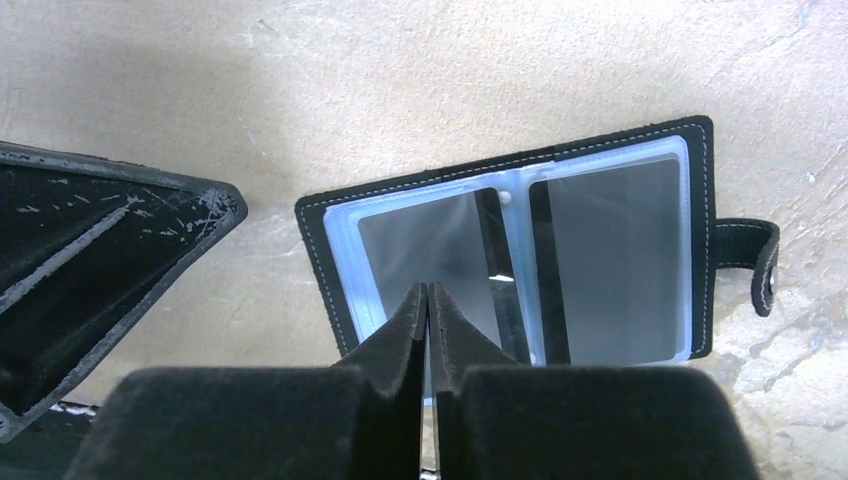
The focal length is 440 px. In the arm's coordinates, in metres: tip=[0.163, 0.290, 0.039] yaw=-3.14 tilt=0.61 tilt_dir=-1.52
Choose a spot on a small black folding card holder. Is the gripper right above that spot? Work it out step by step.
Small black folding card holder: at (569, 237)
Going straight down, the gripper lands at: (429, 268)
Offset right in the image ≈ 0.053 m
Offset up in the image ≈ 0.014 m
Image right, in the arm's axes = (cos(yaw), sin(yaw)) = (cos(-3.14), sin(-3.14)) = (-1.000, -0.002)
Image up, in the arm's axes = (-sin(yaw), cos(yaw)) = (0.002, -1.000)
Move = offset right × image right + offset up × image up = 0.053 × (-1.000, -0.002) + 0.014 × (0.002, -1.000) = (-0.053, -0.014) m
New position = tip + move = (0.163, 0.290) + (-0.053, -0.014) = (0.110, 0.276) m
Length of the move = √((-0.053)² + (-0.014)²) = 0.055 m
Lined up (within 0.02 m)? 0.055 ≥ 0.02, so no
